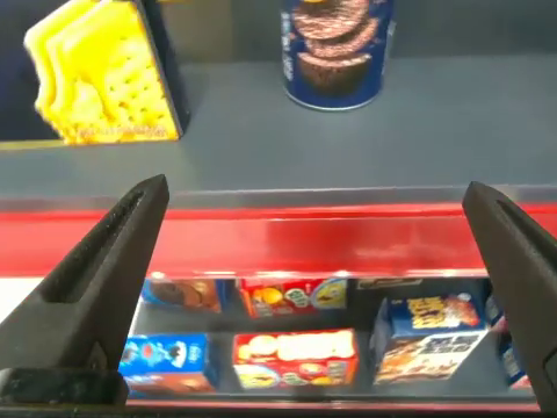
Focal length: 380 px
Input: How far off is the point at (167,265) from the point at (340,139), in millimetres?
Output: ~116 mm
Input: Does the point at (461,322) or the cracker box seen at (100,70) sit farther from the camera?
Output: The point at (461,322)
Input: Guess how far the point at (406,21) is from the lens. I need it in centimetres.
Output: ~28.4 cm
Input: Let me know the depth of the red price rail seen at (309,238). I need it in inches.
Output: ~7.5 in
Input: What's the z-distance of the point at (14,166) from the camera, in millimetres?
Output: ~211 mm
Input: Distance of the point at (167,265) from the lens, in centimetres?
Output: ~20.4 cm
